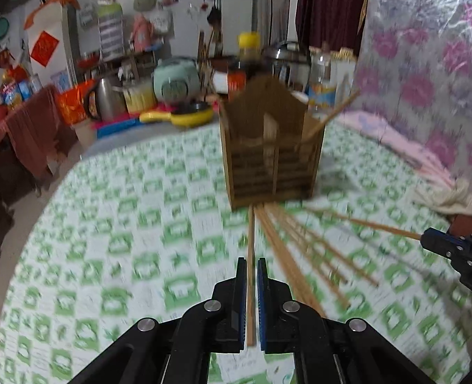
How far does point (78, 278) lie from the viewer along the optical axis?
0.236m

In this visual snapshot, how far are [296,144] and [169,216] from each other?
0.225 metres

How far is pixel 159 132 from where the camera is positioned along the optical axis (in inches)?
26.26

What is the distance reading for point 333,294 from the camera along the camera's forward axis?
216mm

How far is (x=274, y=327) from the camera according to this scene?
6.8 centimetres

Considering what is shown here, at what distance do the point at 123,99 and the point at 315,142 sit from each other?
3.119 ft

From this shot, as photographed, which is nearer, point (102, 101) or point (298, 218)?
point (298, 218)

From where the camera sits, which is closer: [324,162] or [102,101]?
[324,162]

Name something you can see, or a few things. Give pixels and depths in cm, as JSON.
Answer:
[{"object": "slatted wooden utensil holder", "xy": [272, 148], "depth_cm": 28.9}, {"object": "single wooden chopstick", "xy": [250, 238], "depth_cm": 29.4}]

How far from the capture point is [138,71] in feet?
5.496

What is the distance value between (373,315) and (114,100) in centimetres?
114.7

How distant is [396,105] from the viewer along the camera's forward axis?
50.9 centimetres

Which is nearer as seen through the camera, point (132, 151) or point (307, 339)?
point (307, 339)

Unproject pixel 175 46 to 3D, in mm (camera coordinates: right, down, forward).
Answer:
(-694, -1603, 1876)

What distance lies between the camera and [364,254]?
0.255 meters

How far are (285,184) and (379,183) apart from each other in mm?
234

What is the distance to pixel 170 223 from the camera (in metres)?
0.323

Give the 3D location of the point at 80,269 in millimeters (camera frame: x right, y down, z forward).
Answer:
(-242, 111, 249)
